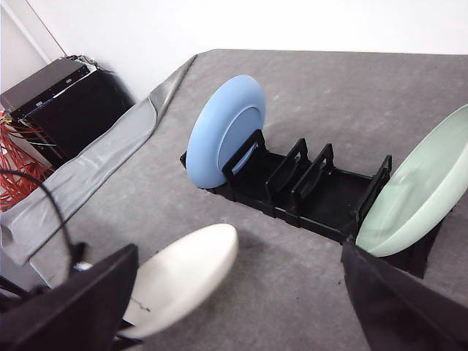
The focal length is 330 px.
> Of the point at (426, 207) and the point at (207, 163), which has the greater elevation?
The point at (426, 207).
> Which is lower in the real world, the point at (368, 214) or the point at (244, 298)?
The point at (244, 298).
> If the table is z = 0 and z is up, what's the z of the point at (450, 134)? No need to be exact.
0.10 m.
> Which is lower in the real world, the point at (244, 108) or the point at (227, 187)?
The point at (227, 187).
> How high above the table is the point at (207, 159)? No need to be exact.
0.12 m.
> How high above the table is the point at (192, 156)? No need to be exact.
0.14 m.
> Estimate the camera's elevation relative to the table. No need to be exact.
0.41 m.
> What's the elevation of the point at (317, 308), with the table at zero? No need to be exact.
0.00 m.
